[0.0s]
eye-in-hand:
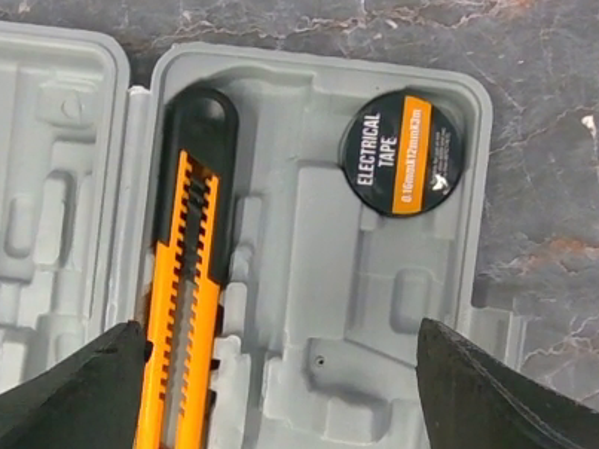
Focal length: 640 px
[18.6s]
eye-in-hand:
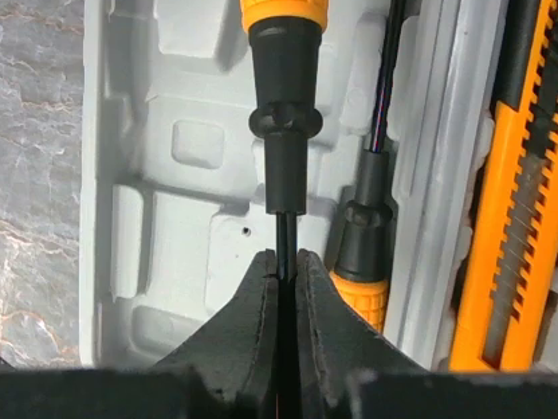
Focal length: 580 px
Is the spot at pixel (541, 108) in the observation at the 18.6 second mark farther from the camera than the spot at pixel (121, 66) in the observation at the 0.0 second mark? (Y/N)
N
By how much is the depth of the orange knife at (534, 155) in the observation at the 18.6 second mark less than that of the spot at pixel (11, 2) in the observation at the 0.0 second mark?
9.1cm
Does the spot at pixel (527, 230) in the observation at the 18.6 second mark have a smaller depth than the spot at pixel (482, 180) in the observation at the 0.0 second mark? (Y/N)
Y
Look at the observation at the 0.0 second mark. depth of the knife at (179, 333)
22.8cm
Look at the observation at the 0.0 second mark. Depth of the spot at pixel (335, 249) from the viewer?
23.4cm
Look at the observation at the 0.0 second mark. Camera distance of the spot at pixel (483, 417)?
9.8cm
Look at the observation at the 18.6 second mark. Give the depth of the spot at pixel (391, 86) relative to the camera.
17.2cm
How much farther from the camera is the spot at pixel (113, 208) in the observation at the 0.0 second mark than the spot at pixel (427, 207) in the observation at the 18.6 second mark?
5.9cm
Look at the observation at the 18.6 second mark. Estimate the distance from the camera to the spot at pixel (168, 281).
22.5cm
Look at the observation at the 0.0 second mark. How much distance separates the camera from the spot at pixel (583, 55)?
25.3cm
